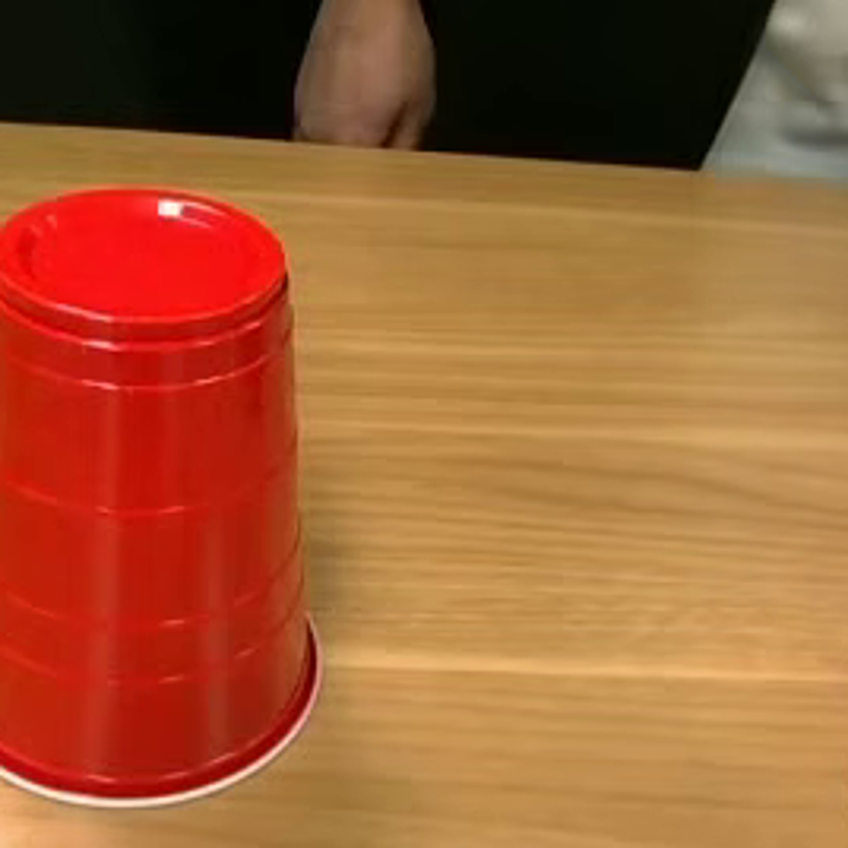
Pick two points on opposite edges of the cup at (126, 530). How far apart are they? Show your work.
Real size ≈ 13.6 cm
Edge pixels: (126, 191), (126, 805)
Size in the image = 805 − 191 = 614 px
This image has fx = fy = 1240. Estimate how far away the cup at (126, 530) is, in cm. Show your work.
Distance from the camera = focal length × real size / size in the image = 1240 × 13.6 / 614 = 27.5 cm
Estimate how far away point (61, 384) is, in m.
0.242
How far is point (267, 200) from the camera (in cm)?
55.1
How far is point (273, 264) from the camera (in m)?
0.255
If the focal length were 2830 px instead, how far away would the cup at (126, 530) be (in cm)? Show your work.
Distance from the camera = focal length × real size / size in the image = 2830 × 13.6 / 614 = 62.7 cm
